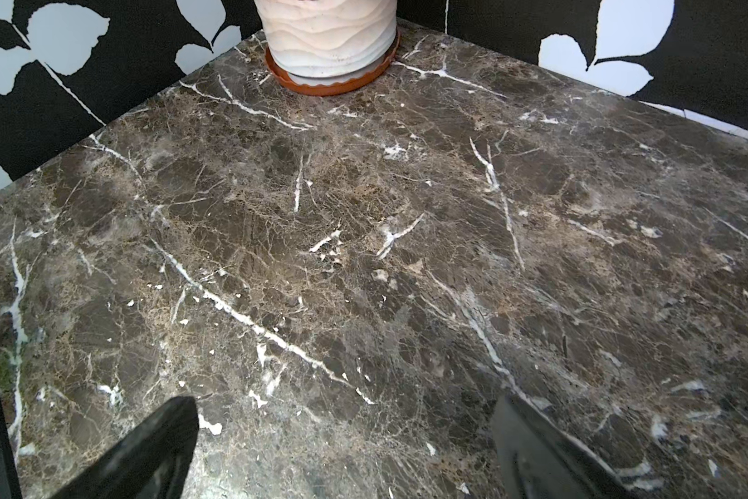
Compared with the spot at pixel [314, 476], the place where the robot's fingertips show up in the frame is higher.
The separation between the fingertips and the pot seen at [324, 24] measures 39.8 cm.
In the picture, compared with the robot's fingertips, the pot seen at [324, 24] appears higher.
